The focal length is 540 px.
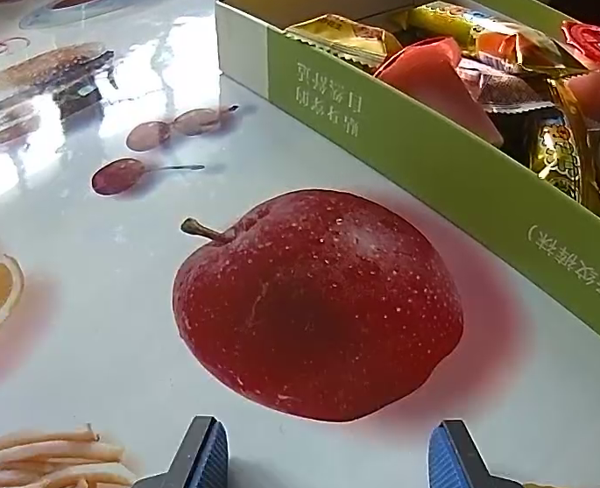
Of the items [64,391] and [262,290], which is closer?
[64,391]

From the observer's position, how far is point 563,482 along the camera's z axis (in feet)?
0.39

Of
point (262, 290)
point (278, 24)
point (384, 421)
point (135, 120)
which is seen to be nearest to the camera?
point (384, 421)

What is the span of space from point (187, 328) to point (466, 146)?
9.9 cm

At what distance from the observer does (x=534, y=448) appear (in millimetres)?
124

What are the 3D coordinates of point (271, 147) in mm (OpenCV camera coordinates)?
(-11, -37, 205)

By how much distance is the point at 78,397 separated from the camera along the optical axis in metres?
0.13

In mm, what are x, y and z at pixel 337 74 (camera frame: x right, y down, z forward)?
(13, -60, 185)

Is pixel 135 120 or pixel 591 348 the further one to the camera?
pixel 135 120

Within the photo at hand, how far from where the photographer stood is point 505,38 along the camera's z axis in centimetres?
19.9

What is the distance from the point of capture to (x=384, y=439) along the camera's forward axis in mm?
127

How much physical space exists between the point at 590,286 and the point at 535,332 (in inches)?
0.88

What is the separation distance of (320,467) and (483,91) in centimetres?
14.4

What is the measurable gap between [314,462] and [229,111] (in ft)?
0.49

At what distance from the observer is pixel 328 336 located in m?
0.15

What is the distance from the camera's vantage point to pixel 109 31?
11.15 inches

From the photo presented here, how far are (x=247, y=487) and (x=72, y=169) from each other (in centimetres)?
13.9

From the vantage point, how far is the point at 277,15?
0.25 metres

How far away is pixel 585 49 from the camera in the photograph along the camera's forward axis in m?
0.20

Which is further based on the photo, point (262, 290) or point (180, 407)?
point (262, 290)

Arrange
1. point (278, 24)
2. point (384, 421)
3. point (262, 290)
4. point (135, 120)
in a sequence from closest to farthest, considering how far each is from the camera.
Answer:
point (384, 421)
point (262, 290)
point (135, 120)
point (278, 24)

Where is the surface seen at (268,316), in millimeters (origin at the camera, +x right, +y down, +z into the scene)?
(-9, 20, 152)

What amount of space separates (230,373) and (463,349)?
0.215ft
